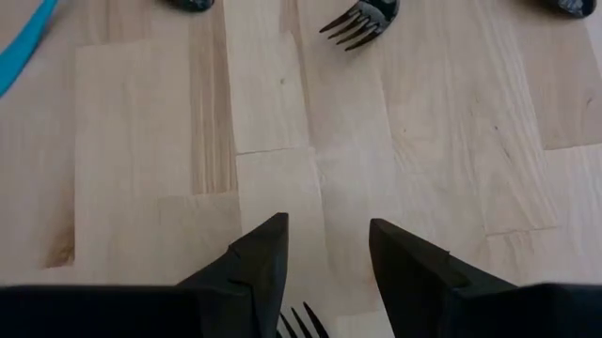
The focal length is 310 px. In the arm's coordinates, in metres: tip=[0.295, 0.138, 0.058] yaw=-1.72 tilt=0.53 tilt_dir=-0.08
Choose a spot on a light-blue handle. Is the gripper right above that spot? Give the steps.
Light-blue handle: at (15, 55)
Going straight down, the gripper lands at: (325, 221)
Error right in the picture ≈ -0.185 m
Error up in the picture ≈ 0.097 m
Picture right, in the arm's axes = (cos(yaw), sin(yaw)) = (cos(-1.72), sin(-1.72)) = (-0.149, -0.989)
Picture up, in the arm's axes = (-sin(yaw), cos(yaw)) = (0.989, -0.149)
Move = error right × picture right + error up × picture up = -0.185 × (-0.149, -0.989) + 0.097 × (0.989, -0.149) = (0.123, 0.169) m
Target = tip + move = (0.295, 0.138) + (0.123, 0.169) = (0.418, 0.307) m
Distance to move = √(0.123² + 0.169²) = 0.209 m
Lined up (within 0.02 m)? 0.209 ≥ 0.02, so no
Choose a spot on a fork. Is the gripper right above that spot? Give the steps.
Fork: at (371, 15)
Going straight down, the gripper lands at: (325, 221)
Error right in the picture ≈ 0.029 m
Error up in the picture ≈ 0.125 m
Picture right, in the arm's axes = (cos(yaw), sin(yaw)) = (cos(-1.72), sin(-1.72)) = (-0.149, -0.989)
Picture up, in the arm's axes = (-sin(yaw), cos(yaw)) = (0.989, -0.149)
Move = error right × picture right + error up × picture up = 0.029 × (-0.149, -0.989) + 0.125 × (0.989, -0.149) = (0.119, -0.047) m
Target = tip + move = (0.295, 0.138) + (0.119, -0.047) = (0.414, 0.091) m
Distance to move = √(0.119² + (-0.047)²) = 0.128 m
Lined up (within 0.02 m)? 0.128 ≥ 0.02, so no
